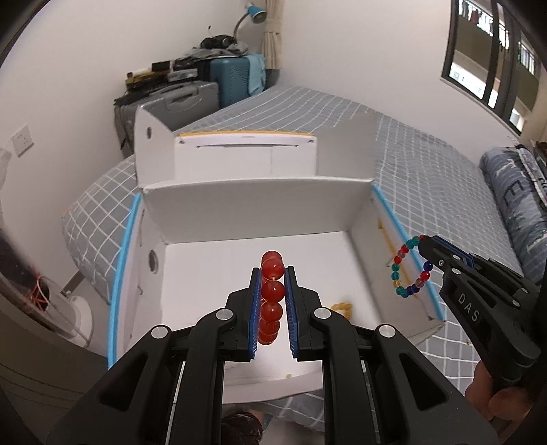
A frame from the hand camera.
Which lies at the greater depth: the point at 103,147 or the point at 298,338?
point at 103,147
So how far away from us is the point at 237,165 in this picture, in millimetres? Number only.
467
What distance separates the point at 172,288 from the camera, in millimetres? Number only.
273
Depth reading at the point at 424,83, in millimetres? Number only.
732
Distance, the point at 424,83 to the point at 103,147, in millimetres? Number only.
1650
